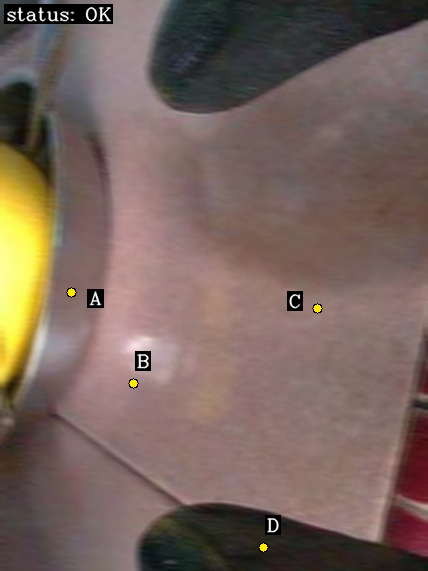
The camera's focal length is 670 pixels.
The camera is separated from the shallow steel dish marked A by 236 millimeters.
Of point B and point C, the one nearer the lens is point C.
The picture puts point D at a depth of 79 millimeters.
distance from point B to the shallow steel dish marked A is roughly 41 millimeters
